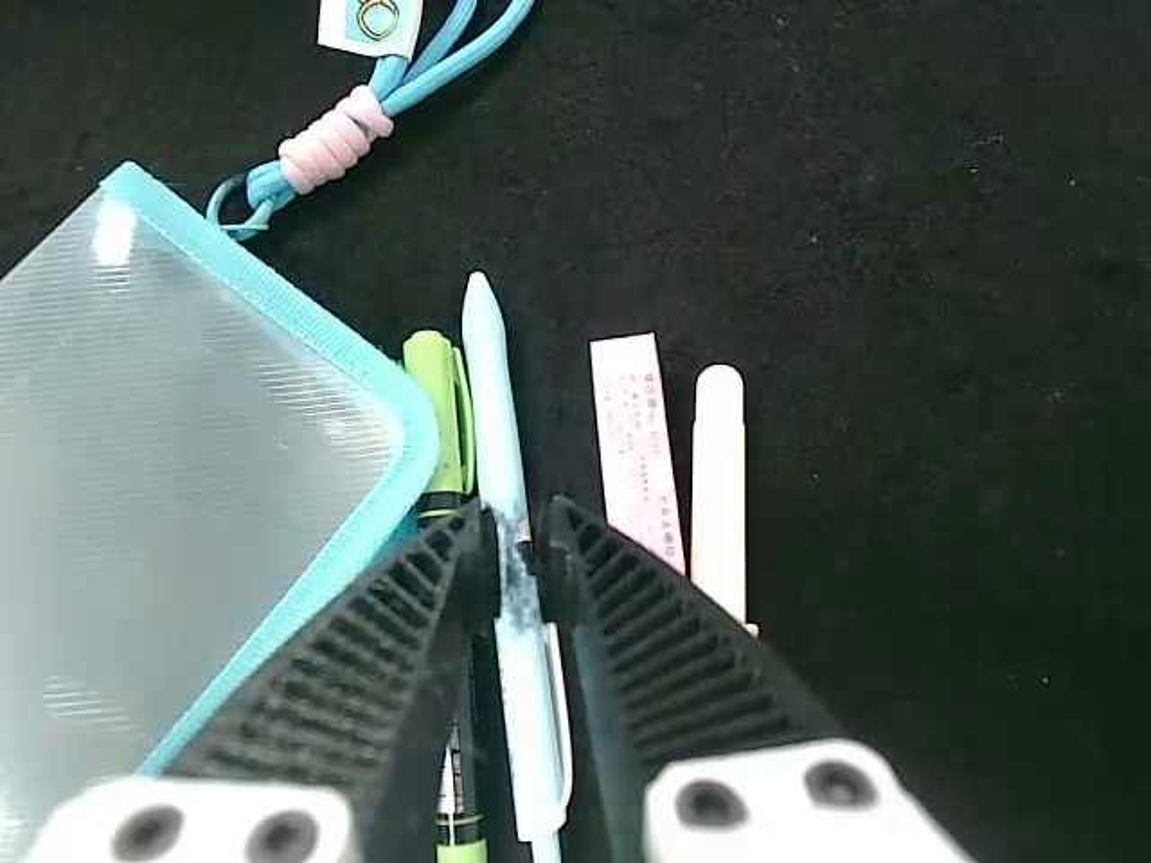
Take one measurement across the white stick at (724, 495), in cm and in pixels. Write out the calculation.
Physical size ≈ 1.2 cm
Opposite edges: (693, 495), (745, 495)
Apparent size = 745 − 693 = 52 px
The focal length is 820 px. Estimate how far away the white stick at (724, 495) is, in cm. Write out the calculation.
Depth = focal length × physical size ÷ apparent size = 820 × 1.2 ÷ 52 = 18.9 cm
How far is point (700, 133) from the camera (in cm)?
23.0
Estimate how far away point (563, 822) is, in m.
0.166
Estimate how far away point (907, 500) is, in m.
0.192
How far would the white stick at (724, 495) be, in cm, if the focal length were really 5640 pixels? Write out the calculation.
Depth = focal length × physical size ÷ apparent size = 5640 × 1.2 ÷ 52 = 130.2 cm
